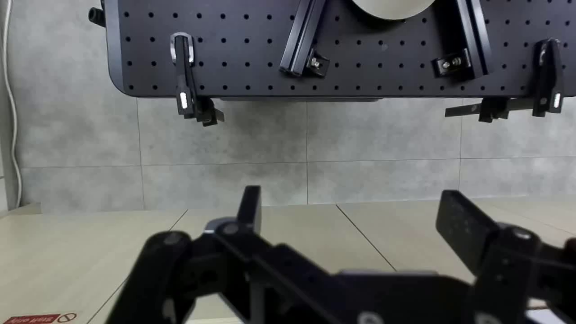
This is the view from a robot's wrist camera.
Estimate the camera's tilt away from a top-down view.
9 deg
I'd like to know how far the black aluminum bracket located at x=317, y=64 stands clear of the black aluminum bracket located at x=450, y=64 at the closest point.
5.2 in
